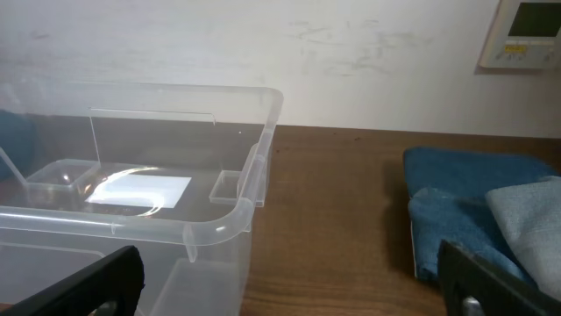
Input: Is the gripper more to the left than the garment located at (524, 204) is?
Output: yes
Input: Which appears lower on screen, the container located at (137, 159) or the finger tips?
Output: The finger tips are lower in the photo.
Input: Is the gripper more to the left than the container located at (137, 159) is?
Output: no
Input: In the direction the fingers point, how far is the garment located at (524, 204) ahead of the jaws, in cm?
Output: Approximately 14.9 centimetres.
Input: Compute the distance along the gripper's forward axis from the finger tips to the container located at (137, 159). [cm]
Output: About 34.3 centimetres, forward only.
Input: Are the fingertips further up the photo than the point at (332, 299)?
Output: Yes.
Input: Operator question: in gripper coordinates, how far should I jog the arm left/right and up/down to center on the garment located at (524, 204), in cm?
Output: To center the garment located at (524, 204) on the tool axis, the gripper moves 22.7 centimetres to the right and 7.7 centimetres down.
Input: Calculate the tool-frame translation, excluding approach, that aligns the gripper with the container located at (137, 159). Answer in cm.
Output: Shift 23.1 centimetres to the left and 12.3 centimetres down.
